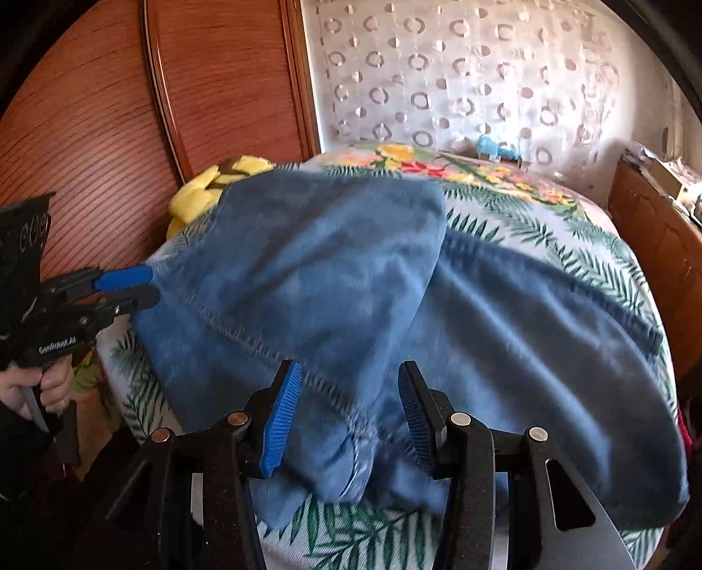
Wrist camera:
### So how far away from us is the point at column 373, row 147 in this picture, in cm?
126 cm

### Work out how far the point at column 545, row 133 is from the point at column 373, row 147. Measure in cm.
126 cm

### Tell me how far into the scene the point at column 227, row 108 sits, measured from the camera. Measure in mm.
770 mm

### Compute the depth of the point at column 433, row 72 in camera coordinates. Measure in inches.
53 in

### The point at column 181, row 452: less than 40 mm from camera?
no

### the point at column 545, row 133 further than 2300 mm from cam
no

